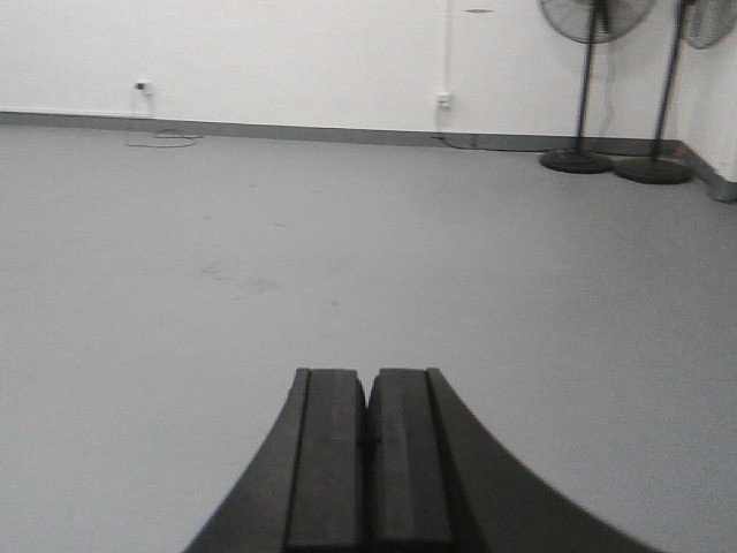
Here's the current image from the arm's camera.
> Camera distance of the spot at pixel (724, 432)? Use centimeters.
About 136.2 centimeters from the camera.
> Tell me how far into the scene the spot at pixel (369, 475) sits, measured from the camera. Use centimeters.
I'd estimate 11.4 centimeters.
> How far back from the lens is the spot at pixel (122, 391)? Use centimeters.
Its depth is about 153.2 centimeters.
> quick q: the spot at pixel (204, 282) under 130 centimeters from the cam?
nope
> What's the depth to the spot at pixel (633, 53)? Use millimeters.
Estimated at 3135 millimeters.
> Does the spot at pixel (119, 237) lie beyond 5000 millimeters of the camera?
nope
